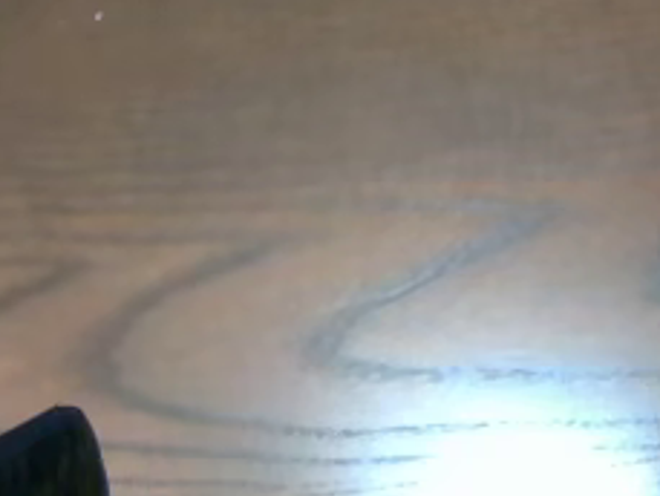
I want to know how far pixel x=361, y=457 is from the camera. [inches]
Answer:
About 15.3 in.
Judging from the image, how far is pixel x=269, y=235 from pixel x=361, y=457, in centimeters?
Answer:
Best guess: 9.5 cm.
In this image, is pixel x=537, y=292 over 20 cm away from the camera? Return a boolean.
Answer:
true
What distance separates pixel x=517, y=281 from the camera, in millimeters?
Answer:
I'd say 359 mm.
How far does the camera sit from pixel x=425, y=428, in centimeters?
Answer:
About 37.7 cm from the camera.
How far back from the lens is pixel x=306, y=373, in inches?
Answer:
Maybe 15.4 in.
